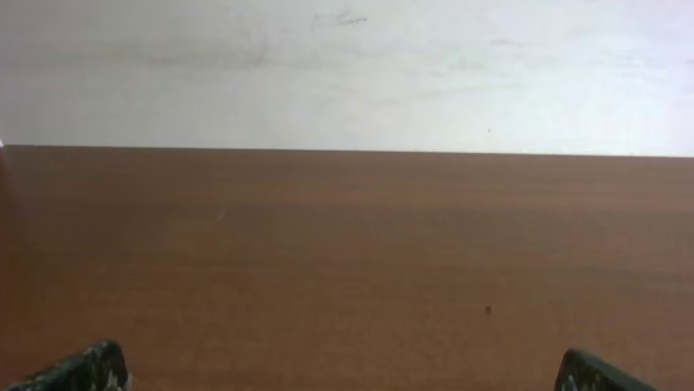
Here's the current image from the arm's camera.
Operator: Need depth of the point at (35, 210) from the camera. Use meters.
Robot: 0.498
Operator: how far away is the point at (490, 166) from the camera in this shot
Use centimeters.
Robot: 57.9
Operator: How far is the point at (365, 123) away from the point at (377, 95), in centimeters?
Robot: 4.1
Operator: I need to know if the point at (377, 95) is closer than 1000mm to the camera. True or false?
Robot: True
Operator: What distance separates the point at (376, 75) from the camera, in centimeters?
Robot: 58.2
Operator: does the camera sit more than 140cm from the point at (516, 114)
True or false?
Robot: False
